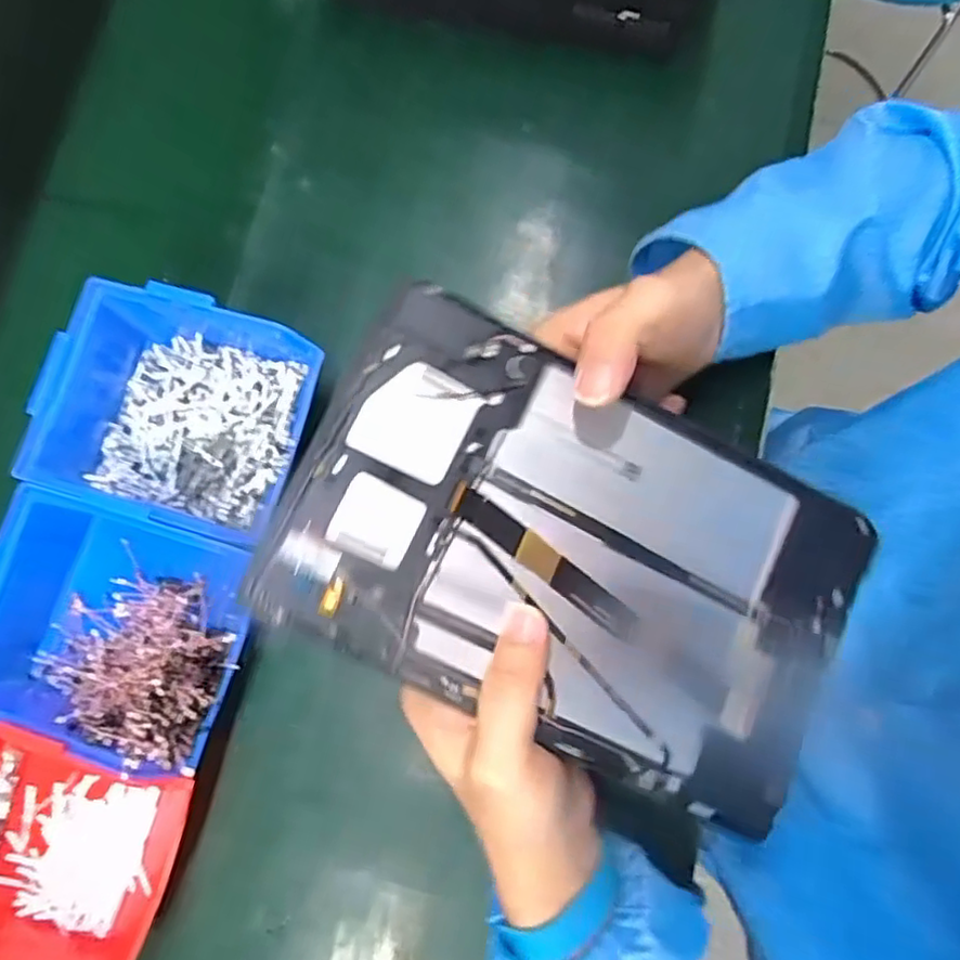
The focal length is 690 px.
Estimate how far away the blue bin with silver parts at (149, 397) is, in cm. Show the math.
Endpoints: (41, 367), (298, 445)
True span ≈ 15.9 cm
Span in pixels = sqrt((298 - 41)^2 + (445 - 367)^2) = 269 px
Distance = focal length * true span / span in pixels = 690 * 15.9 / 269 = 40.8 cm
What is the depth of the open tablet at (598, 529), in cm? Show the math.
Endpoints: (312, 438), (822, 674)
True span ≈ 24.0 cm
Span in pixels = sqrt((822 - 312)^2 + (674 - 438)^2) = 562 px
Distance = focal length * true span / span in pixels = 690 * 24.0 / 562 = 29.5 cm
